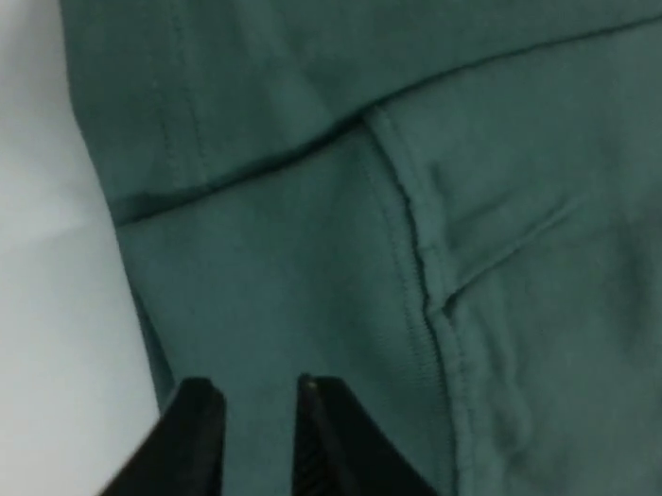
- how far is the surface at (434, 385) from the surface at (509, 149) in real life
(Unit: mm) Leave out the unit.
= 51
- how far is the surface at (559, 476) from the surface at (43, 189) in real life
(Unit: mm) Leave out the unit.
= 129
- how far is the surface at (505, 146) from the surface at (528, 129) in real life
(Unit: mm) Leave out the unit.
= 5
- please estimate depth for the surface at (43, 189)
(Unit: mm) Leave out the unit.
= 168
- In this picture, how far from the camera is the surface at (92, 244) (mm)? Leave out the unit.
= 173
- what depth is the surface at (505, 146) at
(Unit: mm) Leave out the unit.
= 171
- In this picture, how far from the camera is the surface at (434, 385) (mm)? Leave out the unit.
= 182
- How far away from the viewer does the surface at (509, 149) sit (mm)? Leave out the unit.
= 171
